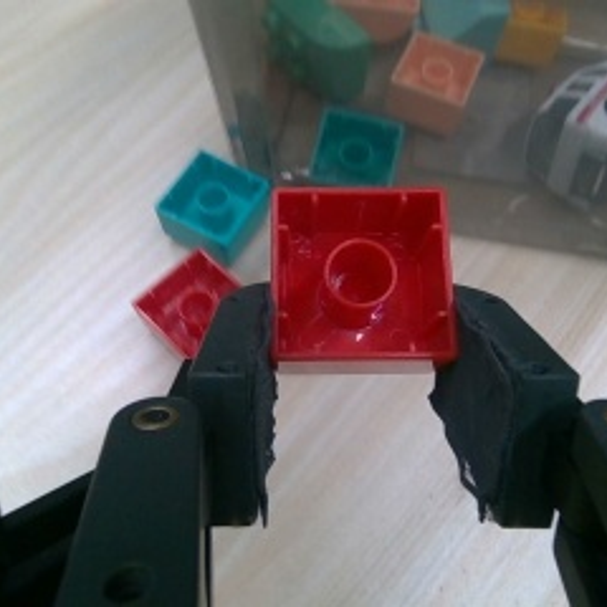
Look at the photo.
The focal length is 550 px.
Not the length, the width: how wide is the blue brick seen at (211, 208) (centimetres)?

My estimate is 3.6 centimetres.

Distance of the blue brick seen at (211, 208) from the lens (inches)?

Roughly 8.5 inches from the viewpoint.

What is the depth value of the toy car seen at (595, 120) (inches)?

Approximately 5.9 inches.

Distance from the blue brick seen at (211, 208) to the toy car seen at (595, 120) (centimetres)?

My estimate is 13.5 centimetres.

